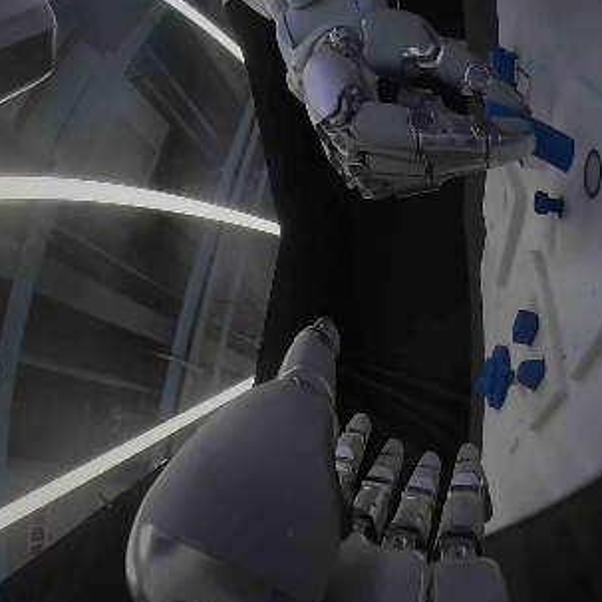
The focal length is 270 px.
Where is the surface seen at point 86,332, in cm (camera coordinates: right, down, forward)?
(-160.2, 12.6, 165.7)

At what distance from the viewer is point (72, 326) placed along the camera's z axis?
1.565 meters

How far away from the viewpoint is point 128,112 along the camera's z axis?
6.584ft

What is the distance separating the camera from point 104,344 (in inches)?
70.06

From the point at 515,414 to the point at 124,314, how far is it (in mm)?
2381

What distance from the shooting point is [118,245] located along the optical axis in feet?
6.204

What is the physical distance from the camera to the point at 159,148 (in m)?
2.325

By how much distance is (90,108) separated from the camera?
1706mm

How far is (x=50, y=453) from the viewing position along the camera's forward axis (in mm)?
1356

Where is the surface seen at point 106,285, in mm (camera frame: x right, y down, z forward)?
(-1501, -156, 1807)

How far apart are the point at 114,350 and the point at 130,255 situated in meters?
0.638

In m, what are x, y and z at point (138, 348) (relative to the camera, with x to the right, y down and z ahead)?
(-1.371, 0.281, 2.035)

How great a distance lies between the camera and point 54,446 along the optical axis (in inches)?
54.78

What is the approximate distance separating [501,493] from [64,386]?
2350 millimetres

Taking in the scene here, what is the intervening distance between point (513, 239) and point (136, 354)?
7.970ft

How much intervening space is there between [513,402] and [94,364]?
234.6 cm

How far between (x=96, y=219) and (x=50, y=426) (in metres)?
1.304

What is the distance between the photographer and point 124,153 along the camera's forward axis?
2.022m
